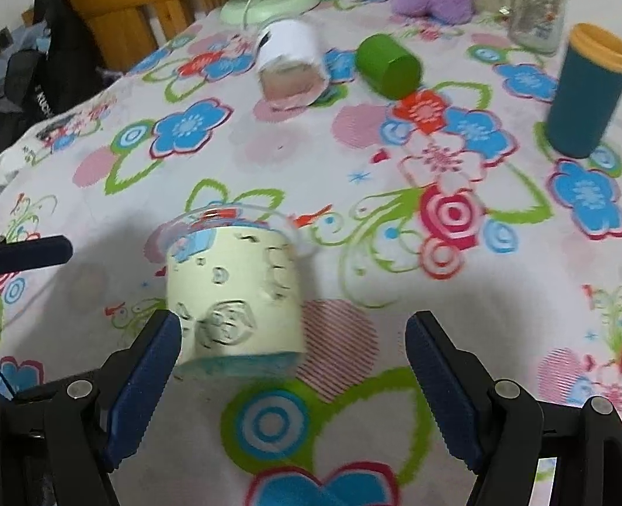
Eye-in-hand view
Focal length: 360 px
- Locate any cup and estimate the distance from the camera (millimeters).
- (237, 308), 141mm
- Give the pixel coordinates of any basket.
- not in view
